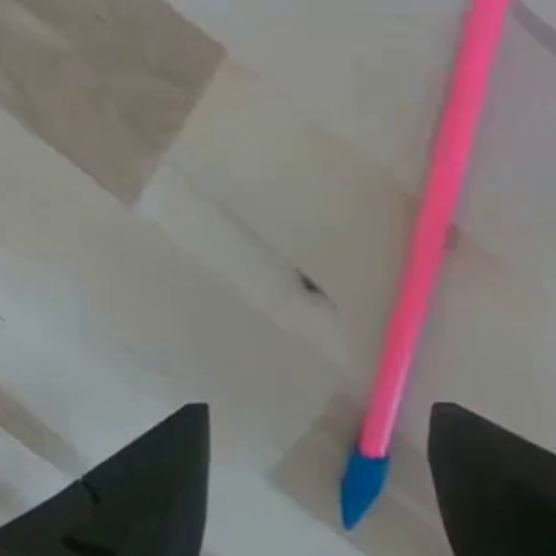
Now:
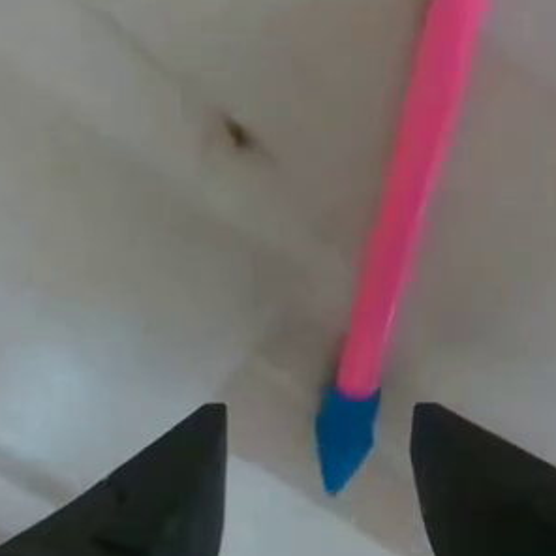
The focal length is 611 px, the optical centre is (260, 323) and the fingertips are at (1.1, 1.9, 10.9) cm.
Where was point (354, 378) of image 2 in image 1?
[370, 441]
